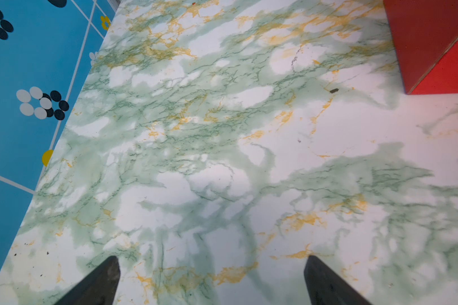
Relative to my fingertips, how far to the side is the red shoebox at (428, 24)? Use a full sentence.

The side offset from the fingertips to the red shoebox at (428, 24) works out to 7 inches to the right.

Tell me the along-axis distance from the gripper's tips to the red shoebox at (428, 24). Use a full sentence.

The gripper's remaining advance to be level with the red shoebox at (428, 24) is 4 inches.

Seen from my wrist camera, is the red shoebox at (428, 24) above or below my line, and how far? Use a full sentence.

In the end effector frame, the vertical misalignment between the approach axis and the red shoebox at (428, 24) is 4 inches up.

